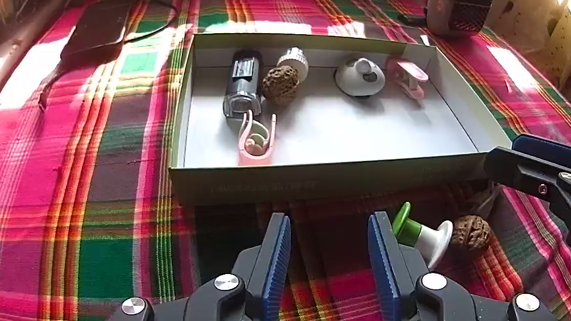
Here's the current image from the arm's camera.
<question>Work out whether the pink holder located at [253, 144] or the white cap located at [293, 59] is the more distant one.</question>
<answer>the white cap</answer>
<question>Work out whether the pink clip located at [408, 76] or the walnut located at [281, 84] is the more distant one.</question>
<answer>the pink clip</answer>
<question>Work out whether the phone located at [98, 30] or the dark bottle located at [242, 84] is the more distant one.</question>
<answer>the phone</answer>
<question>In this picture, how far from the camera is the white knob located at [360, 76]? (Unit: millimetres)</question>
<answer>about 270 mm</answer>
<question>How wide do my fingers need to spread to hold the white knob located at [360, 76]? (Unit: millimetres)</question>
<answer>about 45 mm</answer>
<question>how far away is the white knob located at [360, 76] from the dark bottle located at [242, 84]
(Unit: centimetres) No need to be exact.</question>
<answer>about 10 cm</answer>
